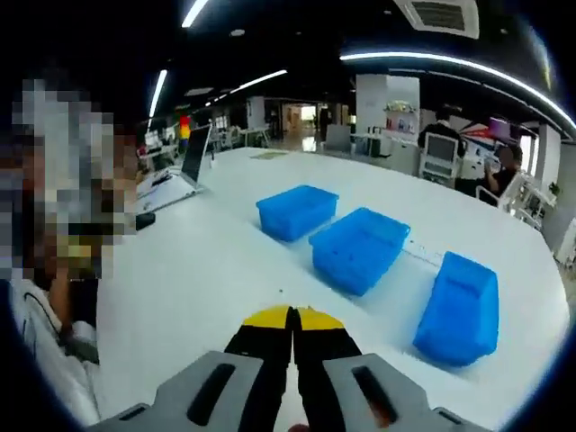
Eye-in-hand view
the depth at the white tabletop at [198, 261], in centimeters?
33.9 cm

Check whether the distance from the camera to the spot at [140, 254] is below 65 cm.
yes

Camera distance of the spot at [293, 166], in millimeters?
950 mm

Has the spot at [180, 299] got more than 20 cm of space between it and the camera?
yes

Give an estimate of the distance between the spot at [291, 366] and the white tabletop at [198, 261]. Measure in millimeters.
264 mm

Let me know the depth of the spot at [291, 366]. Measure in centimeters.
17.0 cm

